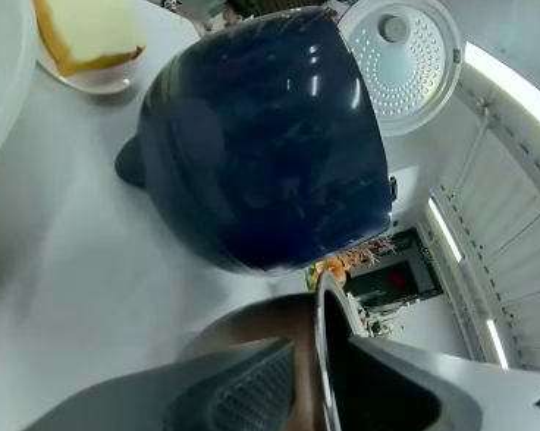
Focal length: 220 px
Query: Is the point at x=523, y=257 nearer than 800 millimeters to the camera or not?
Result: Nope.
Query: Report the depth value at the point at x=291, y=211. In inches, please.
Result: Approximately 5.9 inches.
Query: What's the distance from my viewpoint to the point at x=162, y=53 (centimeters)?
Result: I'd say 30.5 centimeters.
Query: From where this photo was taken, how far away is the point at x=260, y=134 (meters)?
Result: 0.131 meters or so.
